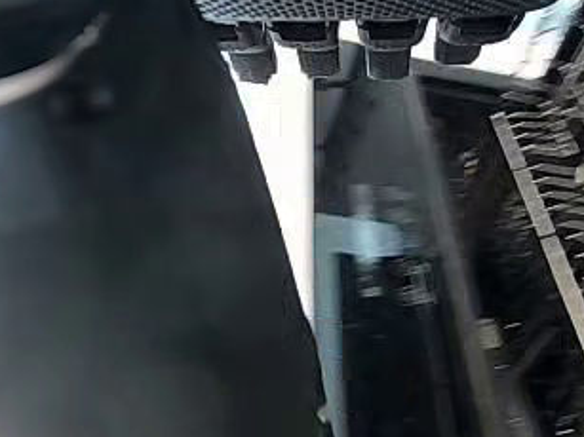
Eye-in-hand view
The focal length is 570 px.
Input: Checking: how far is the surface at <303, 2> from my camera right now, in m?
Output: 0.08m.
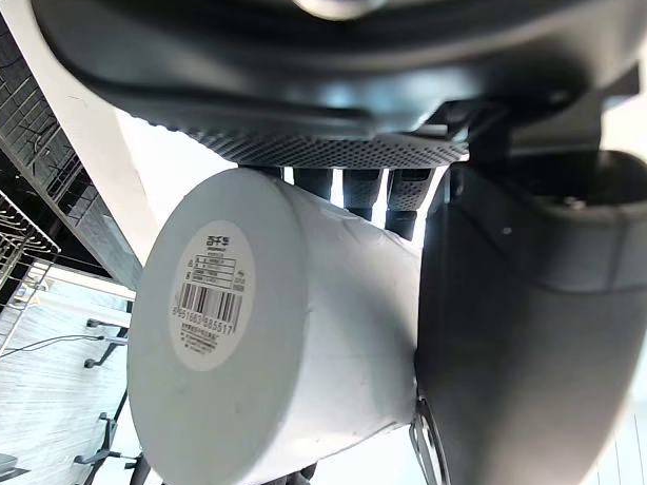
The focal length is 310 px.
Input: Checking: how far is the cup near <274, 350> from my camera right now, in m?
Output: 0.05m.
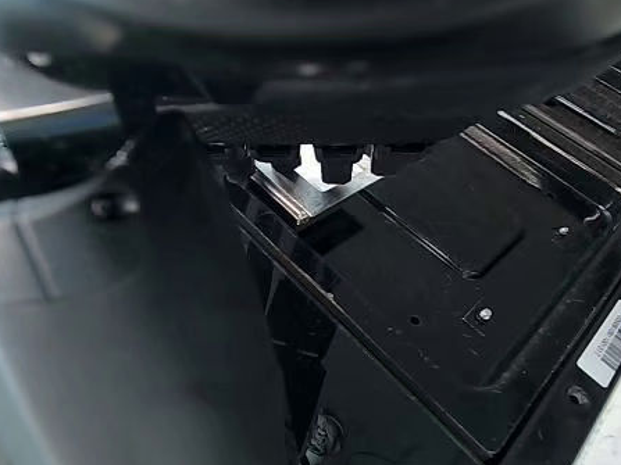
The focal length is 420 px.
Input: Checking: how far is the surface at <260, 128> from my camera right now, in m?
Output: 0.07m.
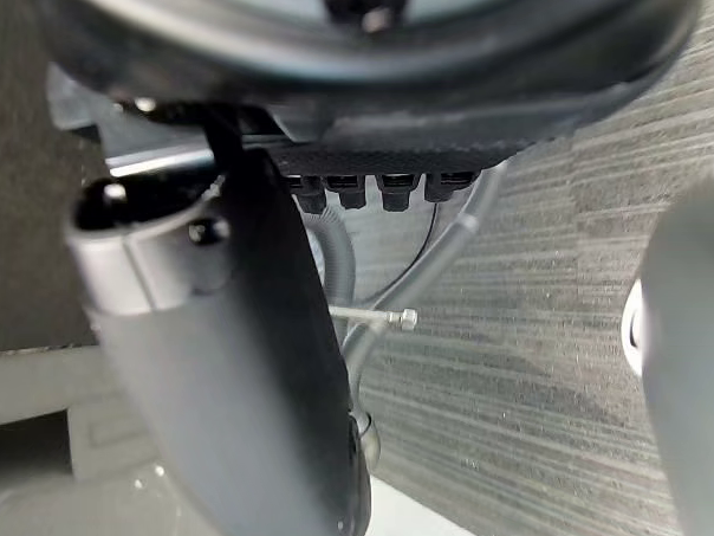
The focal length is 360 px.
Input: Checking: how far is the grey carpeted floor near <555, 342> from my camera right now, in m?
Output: 0.61m.
